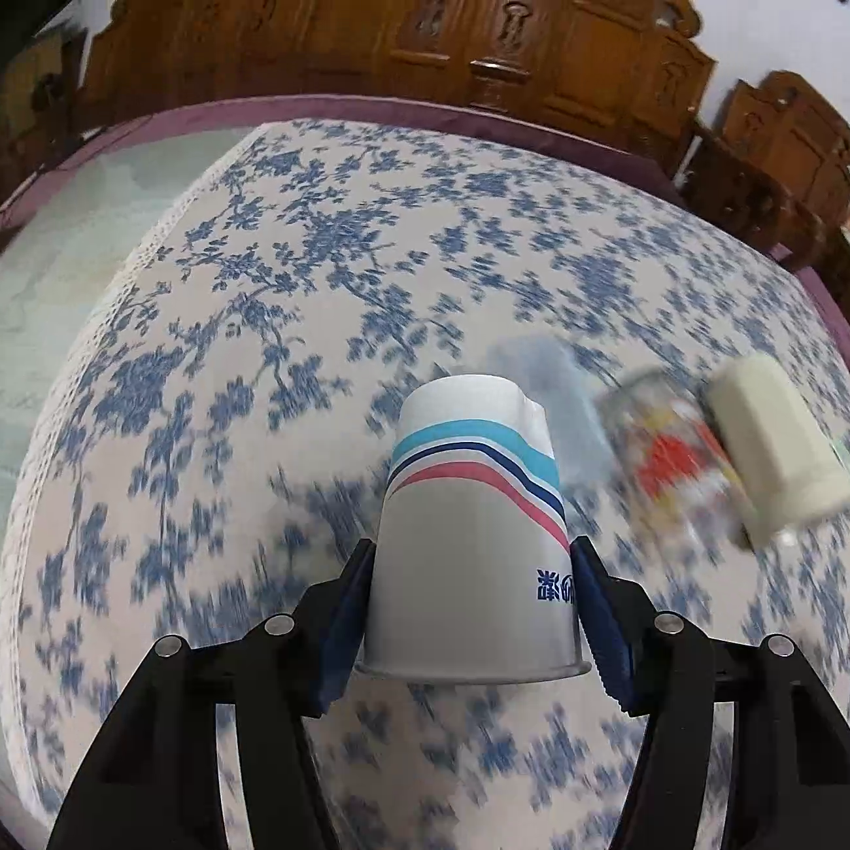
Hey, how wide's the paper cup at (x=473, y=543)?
Approximately 5.2 centimeters.
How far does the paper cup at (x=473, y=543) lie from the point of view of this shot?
Approximately 9.3 centimeters.
